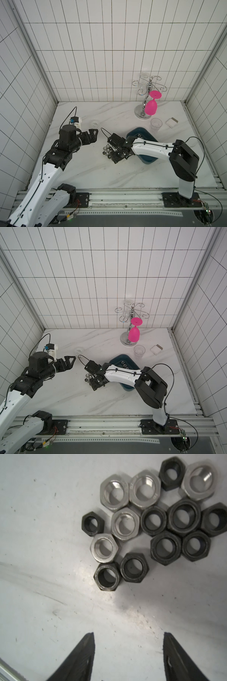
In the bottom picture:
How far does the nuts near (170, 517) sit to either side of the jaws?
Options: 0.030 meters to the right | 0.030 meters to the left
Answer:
0.030 meters to the right
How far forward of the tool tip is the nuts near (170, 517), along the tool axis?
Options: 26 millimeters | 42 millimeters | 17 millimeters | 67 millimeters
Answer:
42 millimeters
